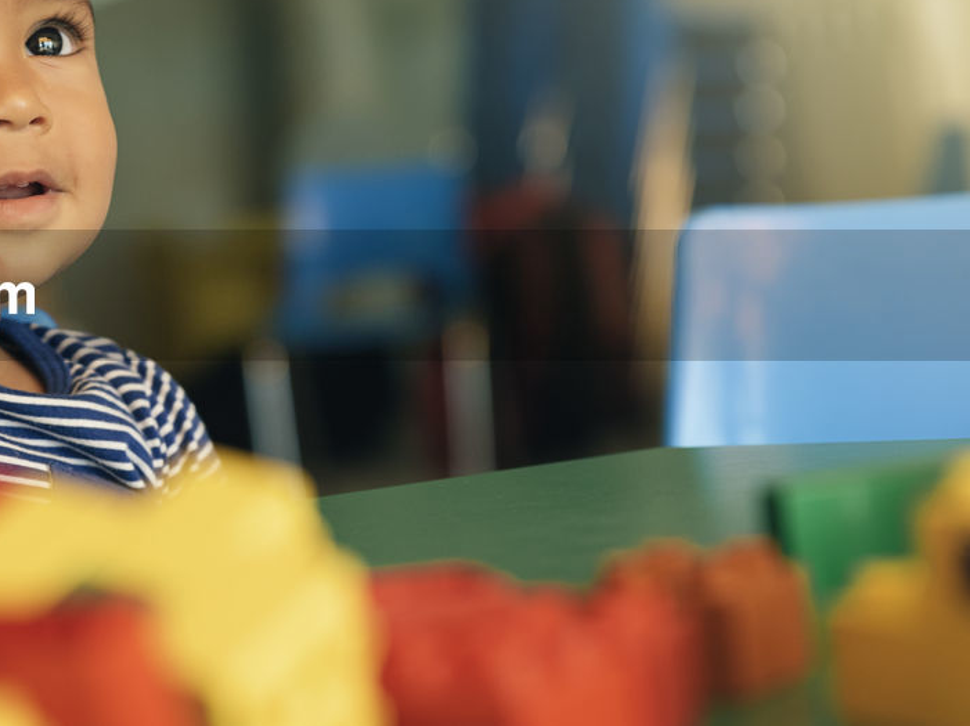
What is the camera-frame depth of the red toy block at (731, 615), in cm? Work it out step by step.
Edges: (600, 581), (805, 581)
Actual size parallel to the image plane: about 2.9 cm
Apparent size = 805 - 600 = 205 px
Focal length: about 3920 px
Depth = focal length * actual size / apparent size = 3920 * 2.9 / 205 = 55.5 cm
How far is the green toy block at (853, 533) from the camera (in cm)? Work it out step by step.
Edges: (790, 559), (942, 458)
Actual size parallel to the image plane: about 2.9 cm
Apparent size = sqrt((942 - 790)^2 + (559 - 458)^2) = 182 px
Depth = focal length * actual size / apparent size = 3920 * 2.9 / 182 = 62.5 cm
